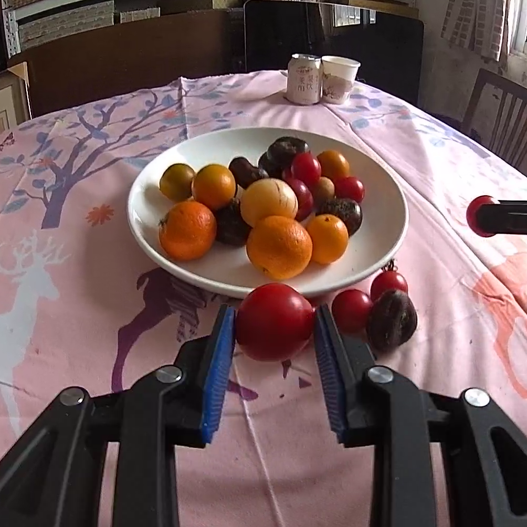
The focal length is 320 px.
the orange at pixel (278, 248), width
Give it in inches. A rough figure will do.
2
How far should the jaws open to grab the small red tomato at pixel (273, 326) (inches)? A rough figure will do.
1
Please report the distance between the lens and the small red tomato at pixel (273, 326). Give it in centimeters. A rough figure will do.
11
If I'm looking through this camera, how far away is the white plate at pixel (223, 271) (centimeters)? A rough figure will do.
25
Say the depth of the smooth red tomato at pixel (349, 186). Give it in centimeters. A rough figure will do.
31
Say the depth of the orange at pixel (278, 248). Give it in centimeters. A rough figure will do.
22
